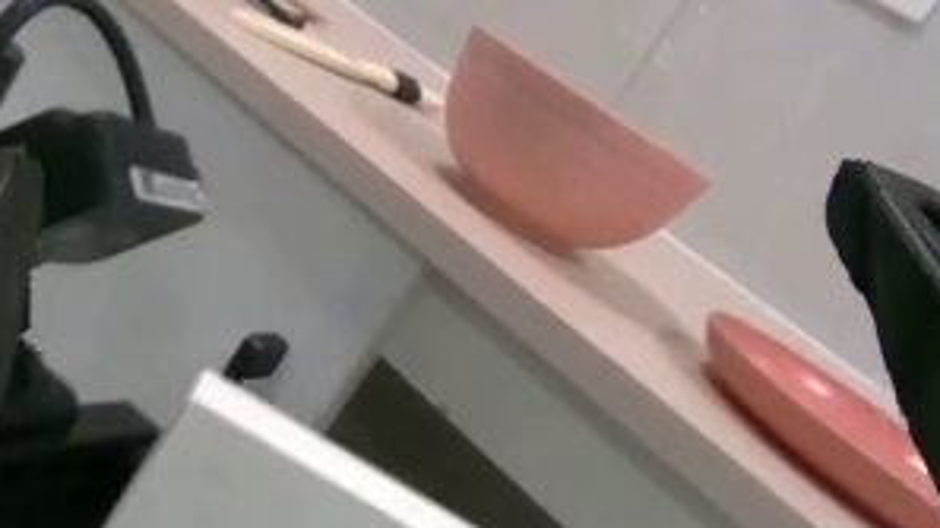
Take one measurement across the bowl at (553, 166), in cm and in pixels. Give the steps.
True span ≈ 12.0 cm
Edge pixels: (447, 96), (653, 232)
Span in the image = √((653 - 447)² + (232 - 96)²) = 247 px
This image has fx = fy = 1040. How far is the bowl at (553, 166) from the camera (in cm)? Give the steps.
Depth = focal length · true span / span in the image = 1040 · 12.0 / 247 = 50.5 cm
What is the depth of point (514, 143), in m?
0.48
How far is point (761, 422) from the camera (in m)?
0.43
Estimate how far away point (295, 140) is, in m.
0.47
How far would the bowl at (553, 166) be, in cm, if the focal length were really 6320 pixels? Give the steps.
Depth = focal length · true span / span in the image = 6320 · 12.0 / 247 = 307.0 cm
